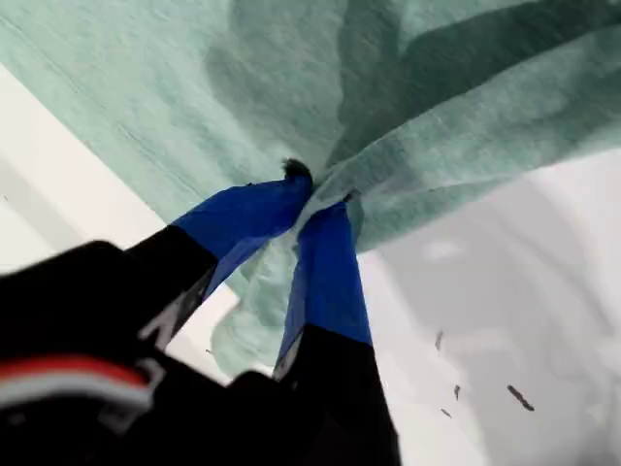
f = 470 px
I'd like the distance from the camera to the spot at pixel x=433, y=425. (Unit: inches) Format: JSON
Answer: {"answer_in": 10.1}
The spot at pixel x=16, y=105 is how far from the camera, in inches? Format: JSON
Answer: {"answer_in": 9.5}
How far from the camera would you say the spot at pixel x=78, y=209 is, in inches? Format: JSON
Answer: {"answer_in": 10.6}
